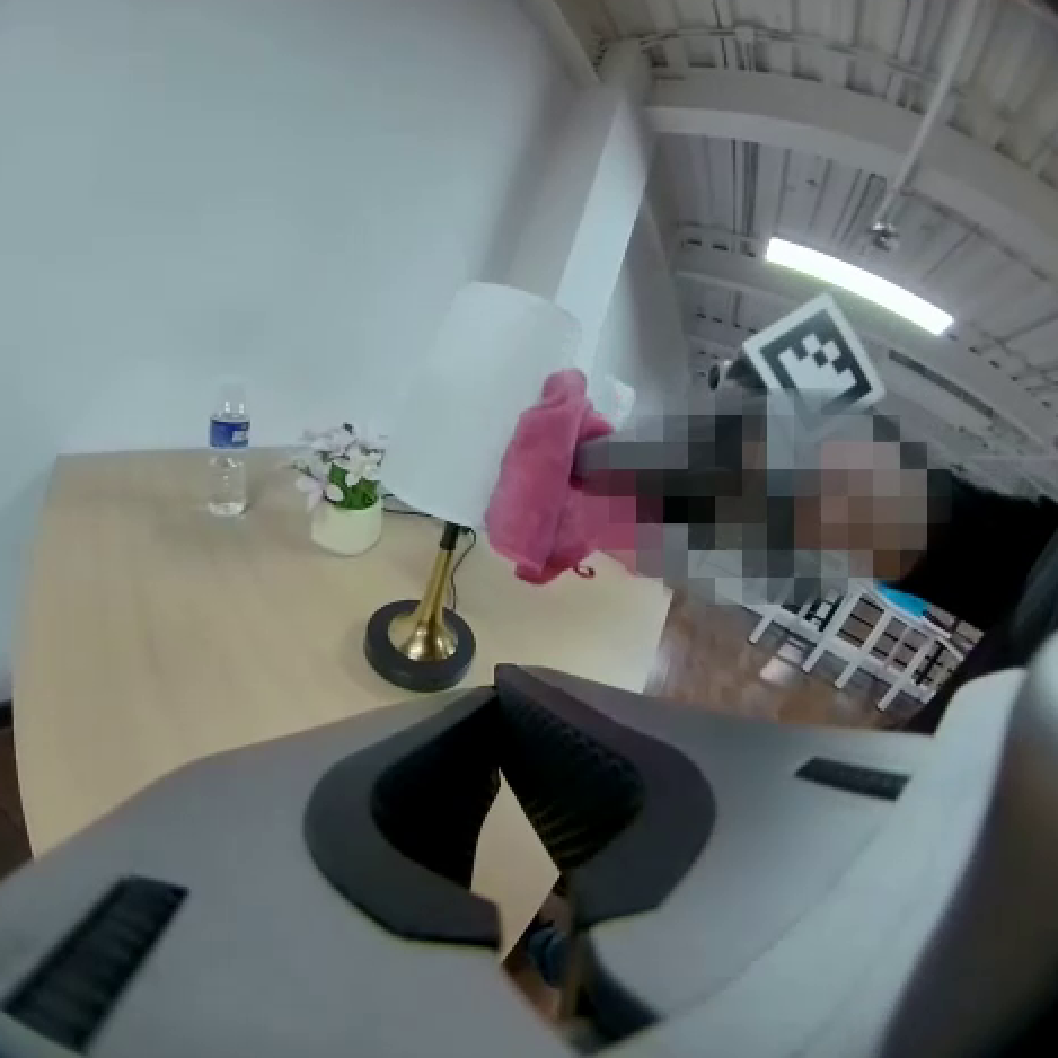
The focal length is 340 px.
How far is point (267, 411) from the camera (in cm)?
79.1
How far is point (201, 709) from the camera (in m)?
0.214
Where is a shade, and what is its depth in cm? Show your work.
Location: (477, 404)
Edges: (423, 510), (534, 295)
Apparent size = √((534 − 423)² + (510 − 295)²) = 242 px
Real size ≈ 17.3 cm
Distance = focal length × real size ÷ apparent size = 340 × 17.3 ÷ 242 = 24.3 cm
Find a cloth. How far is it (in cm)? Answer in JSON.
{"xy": [544, 486], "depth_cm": 20.0}
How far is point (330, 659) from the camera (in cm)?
32.4
